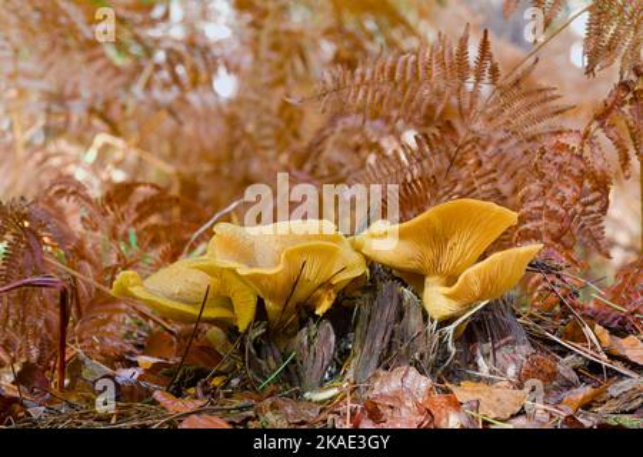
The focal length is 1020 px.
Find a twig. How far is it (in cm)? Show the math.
Location: (190, 340)
Opposite edges: (169, 390), (209, 284)
Apparent span = √((209 − 169)² + (390 − 284)²) = 113 px
Actual span ≈ 4.9 cm
Depth = focal length × actual span ÷ apparent span = 1020 × 4.9 ÷ 113 = 44.2 cm
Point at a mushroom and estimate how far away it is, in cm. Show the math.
Location: (450, 254)
Opposite edges: (353, 244), (530, 259)
Apparent span = √((530 − 353)² + (259 − 244)²) = 178 px
Actual span ≈ 7.3 cm
Depth = focal length × actual span ÷ apparent span = 1020 × 7.3 ÷ 178 = 41.8 cm
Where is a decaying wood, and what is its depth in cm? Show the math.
Location: (390, 329)
Opposite edges: (389, 273), (393, 367)
Apparent span = √((393 − 389)² + (367 − 273)²) = 94 px
Actual span ≈ 4.1 cm
Depth = focal length × actual span ÷ apparent span = 1020 × 4.1 ÷ 94 = 44.5 cm
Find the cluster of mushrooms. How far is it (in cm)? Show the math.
Location: (335, 267)
Opposite edges: (116, 289), (540, 246)
Apparent span = √((540 − 116)² + (289 − 246)²) = 426 px
Actual span ≈ 18.0 cm
Depth = focal length × actual span ÷ apparent span = 1020 × 18.0 ÷ 426 = 43.1 cm
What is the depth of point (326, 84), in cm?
58.8
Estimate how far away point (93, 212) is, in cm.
68.6
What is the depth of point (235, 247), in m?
0.44
